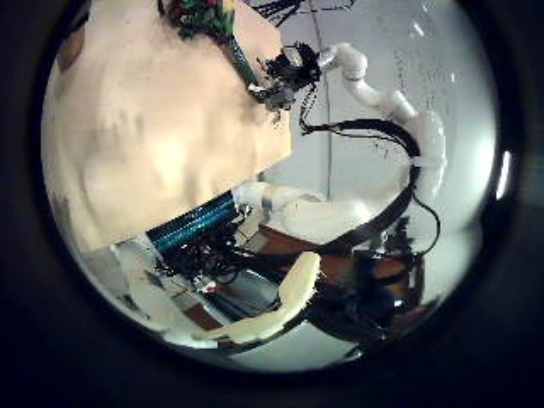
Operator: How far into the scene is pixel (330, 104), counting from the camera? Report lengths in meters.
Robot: approximately 1.022 meters
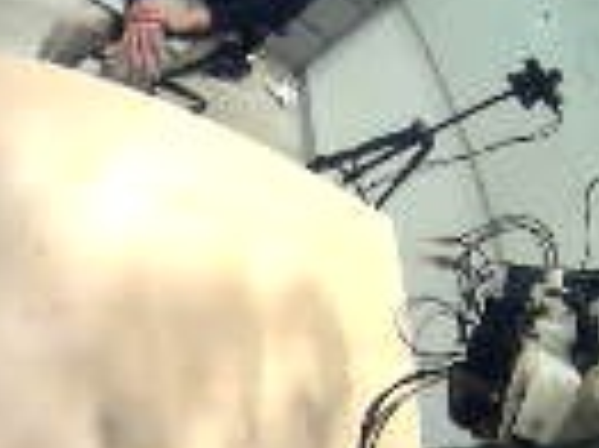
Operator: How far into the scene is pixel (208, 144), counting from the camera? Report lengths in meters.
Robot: approximately 0.557 meters
